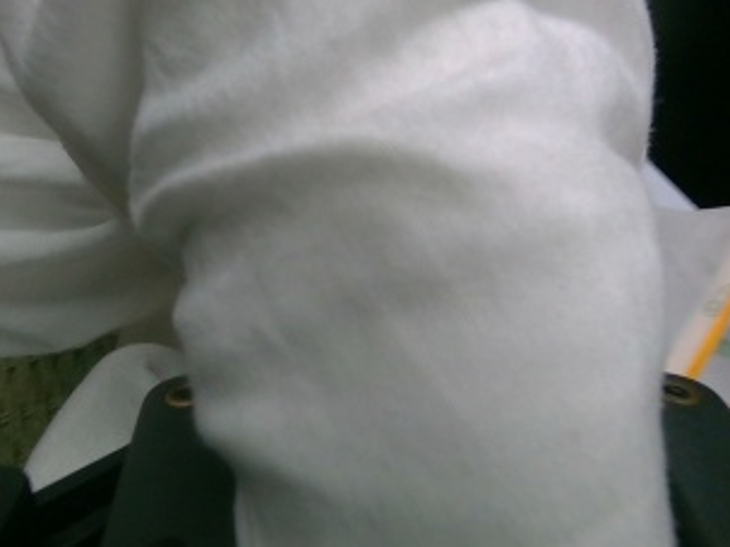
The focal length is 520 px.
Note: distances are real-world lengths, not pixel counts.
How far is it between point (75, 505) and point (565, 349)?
0.219ft

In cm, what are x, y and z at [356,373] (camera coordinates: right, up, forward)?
(-0.1, -1.2, 6.1)

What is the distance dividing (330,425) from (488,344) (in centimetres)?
2.1

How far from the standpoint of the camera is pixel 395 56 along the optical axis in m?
0.065

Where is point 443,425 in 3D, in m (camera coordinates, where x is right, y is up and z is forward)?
(0.009, -0.017, 0.057)

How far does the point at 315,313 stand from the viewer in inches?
2.49

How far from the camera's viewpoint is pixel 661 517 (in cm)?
6.1

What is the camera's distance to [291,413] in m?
0.064

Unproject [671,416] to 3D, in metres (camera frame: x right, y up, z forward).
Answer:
(0.044, -0.020, 0.075)

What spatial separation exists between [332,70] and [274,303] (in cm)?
3.0

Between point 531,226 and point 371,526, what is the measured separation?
0.126 ft

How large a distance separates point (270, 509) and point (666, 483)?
4.9 cm

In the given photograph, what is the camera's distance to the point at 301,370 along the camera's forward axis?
2.53 inches

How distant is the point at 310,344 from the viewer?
0.064 meters

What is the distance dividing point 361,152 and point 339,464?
37 millimetres

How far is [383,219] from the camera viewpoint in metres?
0.060

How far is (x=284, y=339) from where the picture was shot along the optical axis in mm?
65

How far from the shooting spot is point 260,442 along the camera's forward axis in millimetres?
64
